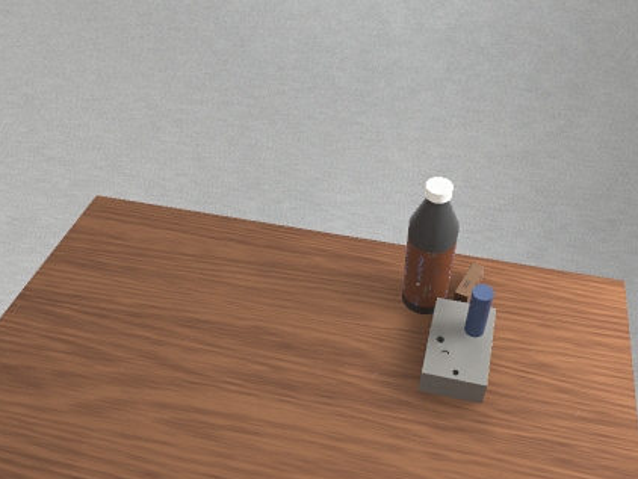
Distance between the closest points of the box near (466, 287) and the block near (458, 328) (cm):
2.1
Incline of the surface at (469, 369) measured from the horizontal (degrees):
0
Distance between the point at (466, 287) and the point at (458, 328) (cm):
8.0
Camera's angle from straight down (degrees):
46
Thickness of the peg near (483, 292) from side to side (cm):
2.4
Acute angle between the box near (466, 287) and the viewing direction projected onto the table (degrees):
33
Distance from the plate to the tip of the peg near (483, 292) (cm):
6.8
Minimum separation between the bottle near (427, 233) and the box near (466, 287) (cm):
0.9
